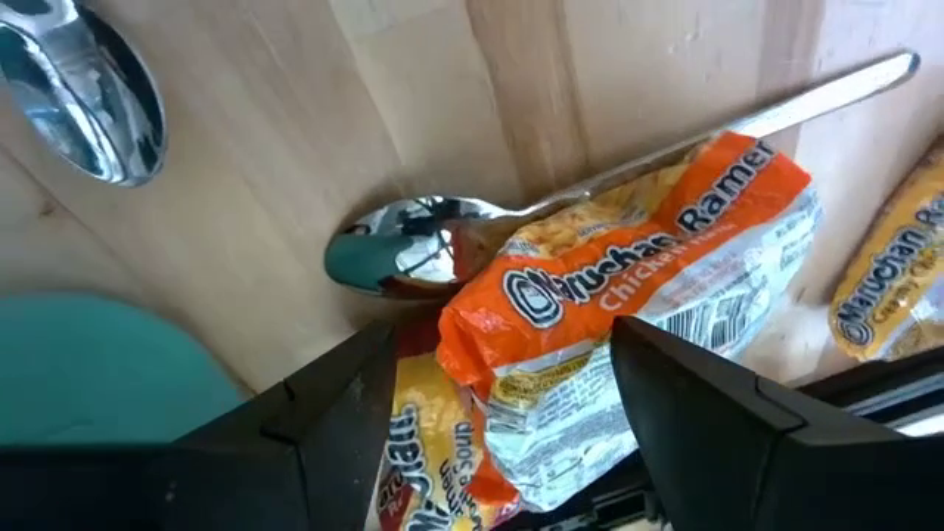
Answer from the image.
The arm must reach the metal spoon @ 396,257, starting from the orange ramen packet @ 573,328; which direction across the image is that, left or right?
Answer: left
If the robot exchanged the positions of the metal spoon @ 396,257 and the orange ramen packet @ 573,328, would the metal spoon @ 396,257 appear on the left or right of the orange ramen packet @ 573,328?
Answer: right
